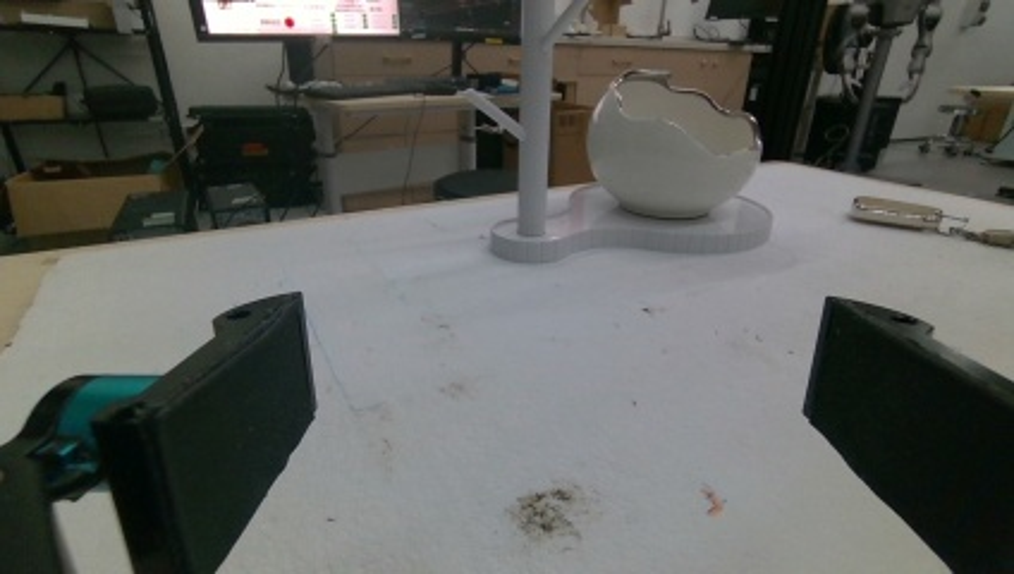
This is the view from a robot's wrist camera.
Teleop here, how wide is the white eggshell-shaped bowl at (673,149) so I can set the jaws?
4.9 in
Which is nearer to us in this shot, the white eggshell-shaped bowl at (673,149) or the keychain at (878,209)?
the white eggshell-shaped bowl
